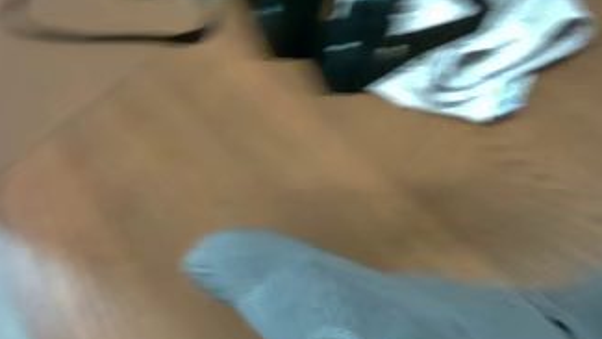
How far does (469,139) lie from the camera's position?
68.2cm

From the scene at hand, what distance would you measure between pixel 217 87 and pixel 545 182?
469mm

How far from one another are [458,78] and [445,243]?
0.20 m

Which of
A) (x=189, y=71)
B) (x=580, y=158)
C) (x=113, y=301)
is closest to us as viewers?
(x=580, y=158)

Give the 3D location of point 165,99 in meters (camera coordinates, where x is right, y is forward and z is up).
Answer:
(-0.190, 0.891, 0.101)

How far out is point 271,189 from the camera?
74.1 centimetres

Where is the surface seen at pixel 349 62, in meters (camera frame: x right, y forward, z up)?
(0.019, 0.229, 0.041)

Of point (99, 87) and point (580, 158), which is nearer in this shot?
point (580, 158)

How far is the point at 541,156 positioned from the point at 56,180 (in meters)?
0.65

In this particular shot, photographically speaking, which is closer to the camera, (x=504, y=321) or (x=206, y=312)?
(x=504, y=321)

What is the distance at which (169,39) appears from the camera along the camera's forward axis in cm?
95.1

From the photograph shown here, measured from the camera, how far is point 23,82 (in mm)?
882

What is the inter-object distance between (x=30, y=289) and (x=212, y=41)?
1.373 ft

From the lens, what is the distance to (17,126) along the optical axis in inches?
36.18

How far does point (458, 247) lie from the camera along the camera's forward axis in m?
0.62

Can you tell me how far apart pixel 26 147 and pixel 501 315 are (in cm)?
72.2

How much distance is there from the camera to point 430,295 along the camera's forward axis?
0.59 meters

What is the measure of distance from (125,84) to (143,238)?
11.12 inches

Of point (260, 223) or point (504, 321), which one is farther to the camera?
point (260, 223)

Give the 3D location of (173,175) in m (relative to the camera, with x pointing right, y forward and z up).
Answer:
(-0.162, 0.806, -0.007)

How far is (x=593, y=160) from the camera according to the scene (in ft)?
2.02

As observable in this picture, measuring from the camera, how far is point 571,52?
2.288ft

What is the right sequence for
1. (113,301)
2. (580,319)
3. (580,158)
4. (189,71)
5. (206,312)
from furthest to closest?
(189,71)
(113,301)
(206,312)
(580,158)
(580,319)
